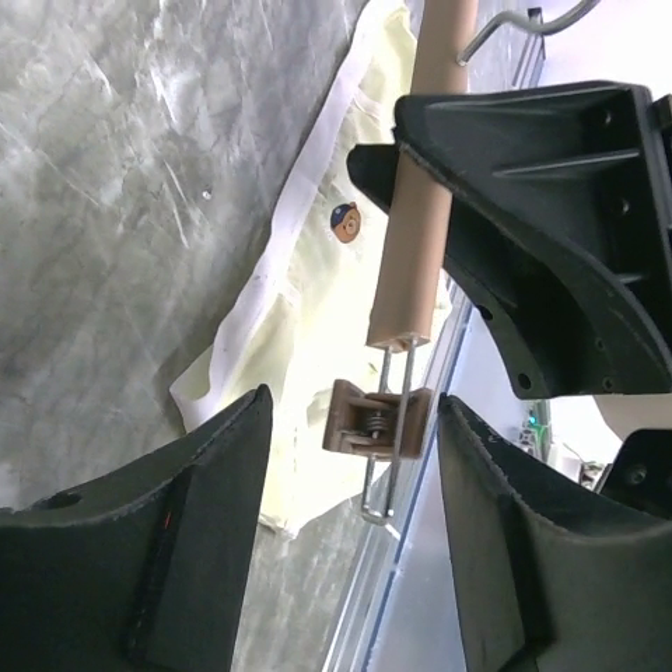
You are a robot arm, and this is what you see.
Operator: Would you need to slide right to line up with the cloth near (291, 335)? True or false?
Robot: false
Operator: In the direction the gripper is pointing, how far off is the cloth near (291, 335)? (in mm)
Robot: 76 mm
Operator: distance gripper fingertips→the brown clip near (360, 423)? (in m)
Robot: 0.012 m
